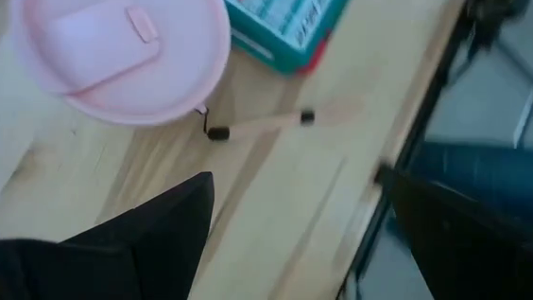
How far forward is the thin swab stick at (257, 126), measured from the fingertips along where the gripper points? (in metres) No need to be exact.
0.14

Where does the pink round roll at (124, 40) sit laterally compared with the fingertips? (in metres) No need to be exact. Positive means left.
0.08

The teal flat box at (285, 3): how do the jaws need to move on all three axes to get there? (in metres) No need to be exact. Positive means left and up and forward.
[0.00, 0.07, 0.13]

For alignment with the thin swab stick at (257, 126), would you move the gripper left or right?
left

